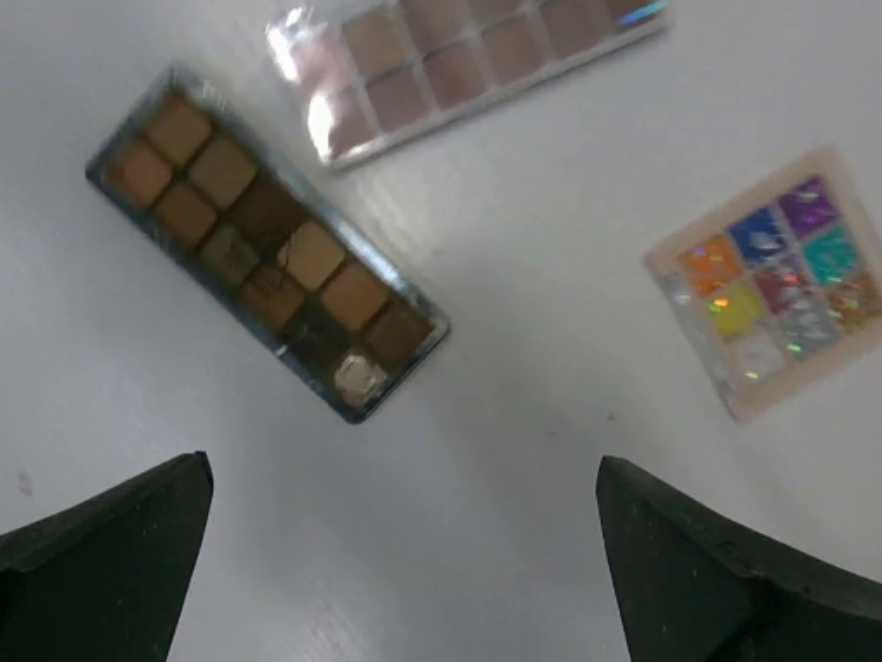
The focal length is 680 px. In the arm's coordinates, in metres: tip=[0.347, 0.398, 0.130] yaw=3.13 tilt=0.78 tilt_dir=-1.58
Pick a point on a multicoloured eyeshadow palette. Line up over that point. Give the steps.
Multicoloured eyeshadow palette: at (780, 284)
Going straight down, the gripper lands at: (414, 410)
Error right in the picture: about 0.130 m
Error up in the picture: about 0.048 m
Picture right, in the arm's axes = (cos(yaw), sin(yaw)) = (cos(3.13), sin(3.13)) = (-1.000, 0.012)
Picture up, in the arm's axes = (-sin(yaw), cos(yaw)) = (-0.012, -1.000)
Move = error right * picture right + error up * picture up = 0.130 * (-1.000, 0.012) + 0.048 * (-0.012, -1.000) = (-0.131, -0.046) m
New position = tip + move = (0.347, 0.398) + (-0.131, -0.046) = (0.216, 0.352) m
Length of the move = sqrt((-0.131)^2 + (-0.046)^2) = 0.139 m
Already lined up (within 0.02 m)? 0.139 >= 0.02, so no
